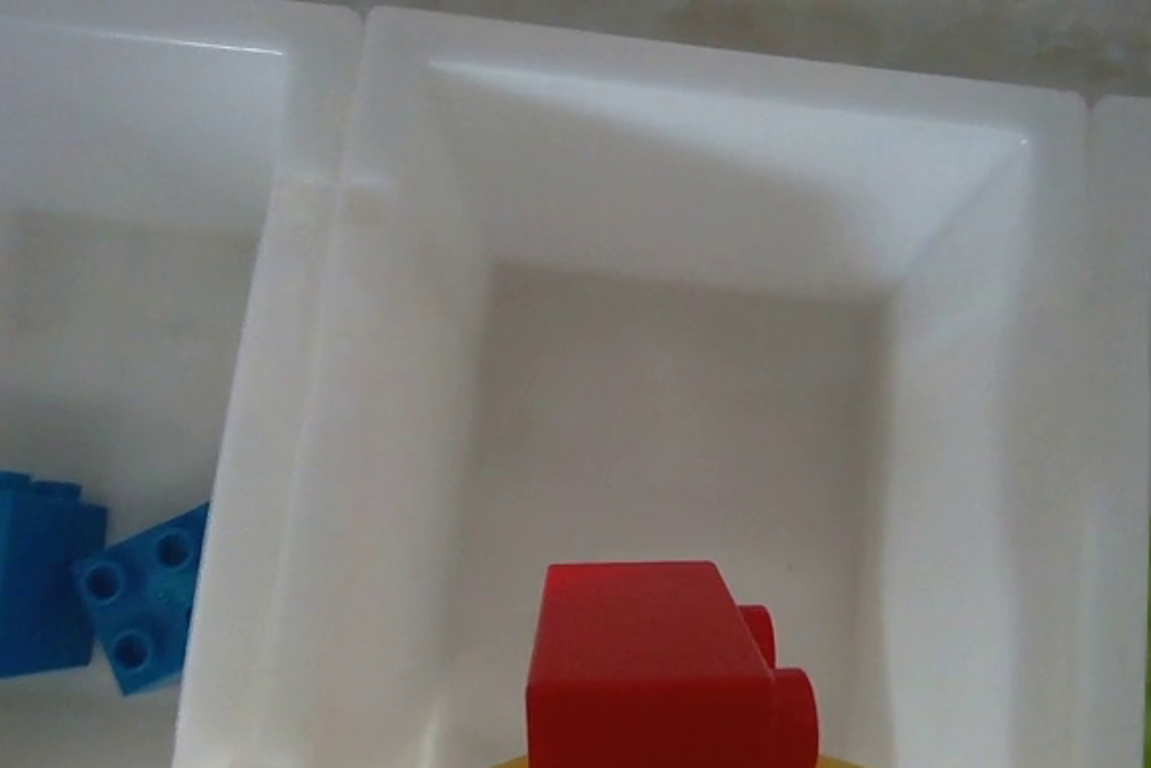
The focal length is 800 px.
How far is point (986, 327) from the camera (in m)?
0.14
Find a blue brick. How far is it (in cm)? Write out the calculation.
Pixel: (51, 529)
Opposite edges: (53, 482), (53, 668)
Apparent size = 668 − 482 = 186 px
Physical size ≈ 4.2 cm
Distance = focal length × physical size / apparent size = 800 × 4.2 / 186 = 18.1 cm
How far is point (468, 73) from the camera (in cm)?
12.7
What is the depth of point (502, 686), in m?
0.19
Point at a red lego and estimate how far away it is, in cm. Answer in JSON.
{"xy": [670, 726], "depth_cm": 5.9}
